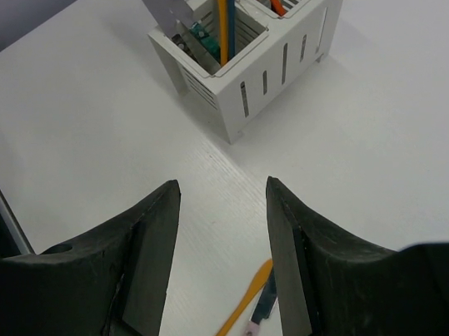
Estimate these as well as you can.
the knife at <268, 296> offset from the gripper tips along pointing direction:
1.8 centimetres
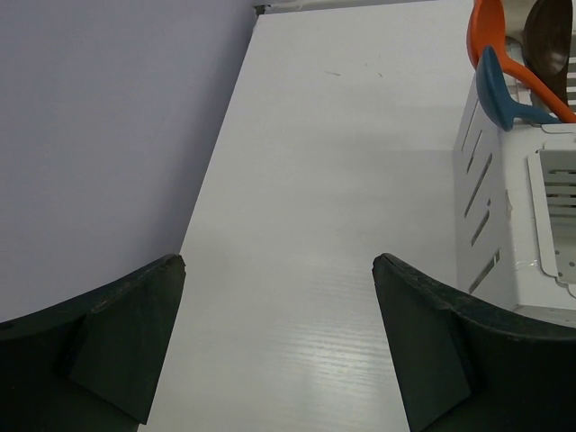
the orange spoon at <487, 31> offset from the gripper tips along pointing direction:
9.9 centimetres
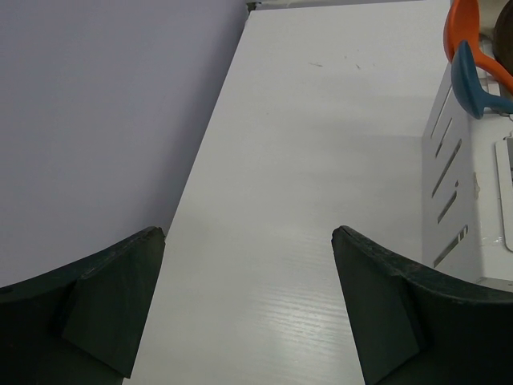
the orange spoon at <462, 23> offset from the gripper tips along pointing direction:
9.5 centimetres
